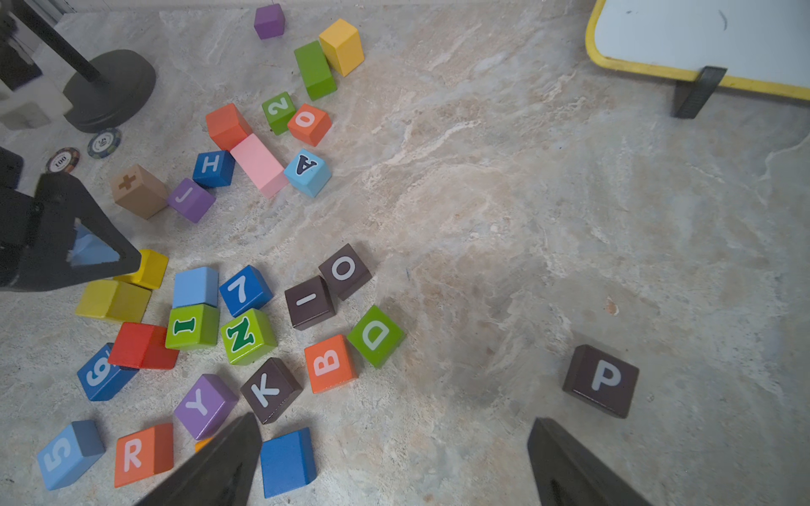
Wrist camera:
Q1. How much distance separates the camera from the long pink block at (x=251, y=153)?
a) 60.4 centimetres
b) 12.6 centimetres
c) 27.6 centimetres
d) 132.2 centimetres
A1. c) 27.6 centimetres

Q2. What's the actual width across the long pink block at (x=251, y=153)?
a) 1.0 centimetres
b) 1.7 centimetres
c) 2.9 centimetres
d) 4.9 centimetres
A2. c) 2.9 centimetres

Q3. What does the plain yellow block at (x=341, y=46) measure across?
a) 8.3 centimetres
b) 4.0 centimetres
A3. b) 4.0 centimetres

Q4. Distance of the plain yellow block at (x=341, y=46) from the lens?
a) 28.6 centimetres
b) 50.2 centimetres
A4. a) 28.6 centimetres

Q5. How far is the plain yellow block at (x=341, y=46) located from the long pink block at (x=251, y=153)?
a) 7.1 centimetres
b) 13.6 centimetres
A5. b) 13.6 centimetres

